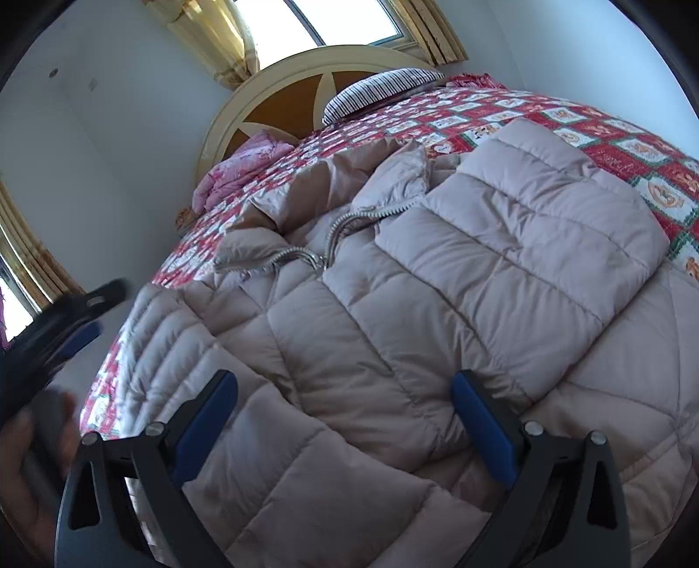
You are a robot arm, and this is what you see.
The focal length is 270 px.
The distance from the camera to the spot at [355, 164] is 265 mm.
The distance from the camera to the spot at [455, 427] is 88 mm.
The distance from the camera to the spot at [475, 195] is 140 mm.
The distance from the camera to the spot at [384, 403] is 105 mm.
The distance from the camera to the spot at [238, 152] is 1235 mm.
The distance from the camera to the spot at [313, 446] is 90 mm.
